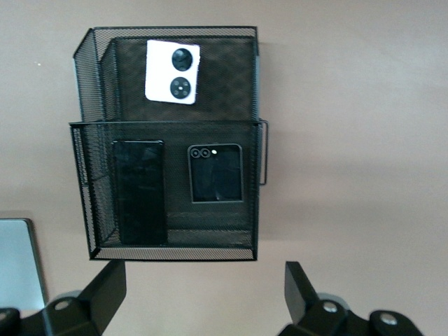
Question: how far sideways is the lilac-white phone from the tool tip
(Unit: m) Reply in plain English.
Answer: I'd say 0.065 m left.

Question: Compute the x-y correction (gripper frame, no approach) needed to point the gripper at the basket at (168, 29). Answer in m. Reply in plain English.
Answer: You'd move 0.082 m left and 0.258 m up.

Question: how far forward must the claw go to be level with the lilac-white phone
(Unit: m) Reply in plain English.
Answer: 0.254 m.

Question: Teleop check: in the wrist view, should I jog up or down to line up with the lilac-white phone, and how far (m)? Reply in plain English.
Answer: About 0.174 m up.

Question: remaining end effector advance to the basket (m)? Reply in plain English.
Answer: 0.316 m more.

